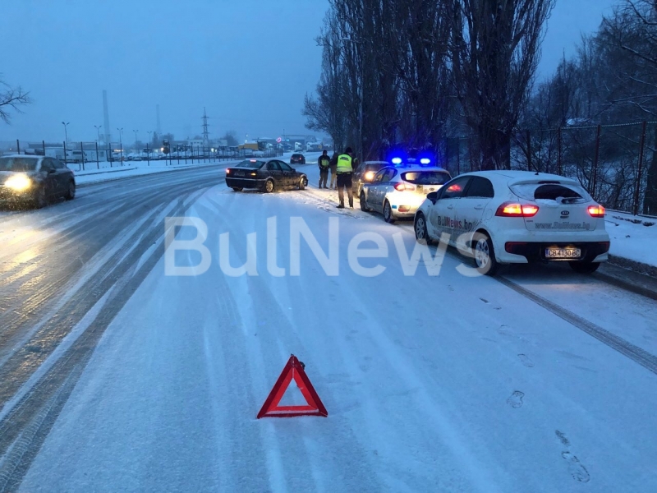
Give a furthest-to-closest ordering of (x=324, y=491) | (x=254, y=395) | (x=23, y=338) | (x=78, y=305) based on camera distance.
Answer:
1. (x=78, y=305)
2. (x=23, y=338)
3. (x=254, y=395)
4. (x=324, y=491)

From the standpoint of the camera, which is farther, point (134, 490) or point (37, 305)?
point (37, 305)

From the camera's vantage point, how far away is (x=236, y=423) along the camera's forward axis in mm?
3758

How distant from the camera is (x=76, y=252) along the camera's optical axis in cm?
966

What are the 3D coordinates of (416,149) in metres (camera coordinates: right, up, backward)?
(4.04, 4.41, -24.97)

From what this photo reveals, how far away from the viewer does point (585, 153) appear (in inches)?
675

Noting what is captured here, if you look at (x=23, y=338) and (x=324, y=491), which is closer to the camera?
(x=324, y=491)

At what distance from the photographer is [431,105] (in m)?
24.1

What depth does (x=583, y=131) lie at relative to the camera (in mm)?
17531

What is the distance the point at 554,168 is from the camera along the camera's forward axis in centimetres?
1703

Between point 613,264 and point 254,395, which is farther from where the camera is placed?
point 613,264

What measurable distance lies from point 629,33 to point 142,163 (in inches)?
2110

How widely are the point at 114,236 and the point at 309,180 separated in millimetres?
23183

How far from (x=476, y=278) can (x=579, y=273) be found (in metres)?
1.69

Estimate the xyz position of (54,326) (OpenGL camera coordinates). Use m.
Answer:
(-2.86, -0.84, -5.71)

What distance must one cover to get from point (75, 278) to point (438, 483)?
6.37 metres

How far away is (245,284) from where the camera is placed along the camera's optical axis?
24.6 feet

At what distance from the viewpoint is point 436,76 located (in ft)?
76.0

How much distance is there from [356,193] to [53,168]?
1093 cm

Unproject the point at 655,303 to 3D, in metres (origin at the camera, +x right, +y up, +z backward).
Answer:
(4.04, -0.71, -6.75)

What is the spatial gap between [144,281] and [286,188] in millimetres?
16682

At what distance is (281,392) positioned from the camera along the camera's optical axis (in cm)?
385

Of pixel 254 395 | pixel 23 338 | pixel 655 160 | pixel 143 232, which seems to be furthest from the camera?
pixel 655 160
